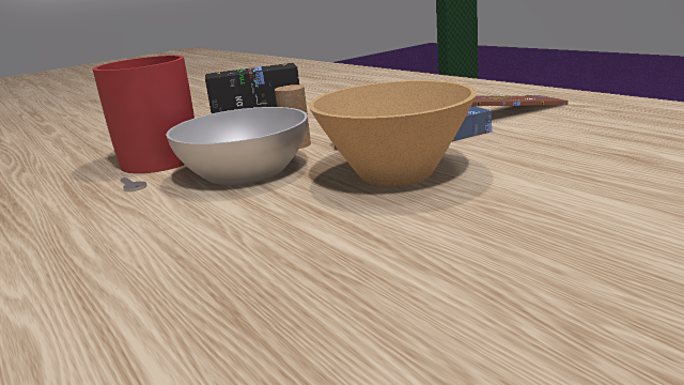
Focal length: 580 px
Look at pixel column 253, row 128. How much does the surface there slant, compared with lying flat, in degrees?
62
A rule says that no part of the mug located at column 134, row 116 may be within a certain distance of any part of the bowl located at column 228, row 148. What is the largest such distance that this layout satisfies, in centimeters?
1.2
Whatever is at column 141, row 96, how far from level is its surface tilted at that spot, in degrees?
90
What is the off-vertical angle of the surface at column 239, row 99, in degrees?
0
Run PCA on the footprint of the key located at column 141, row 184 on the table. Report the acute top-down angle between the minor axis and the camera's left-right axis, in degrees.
51
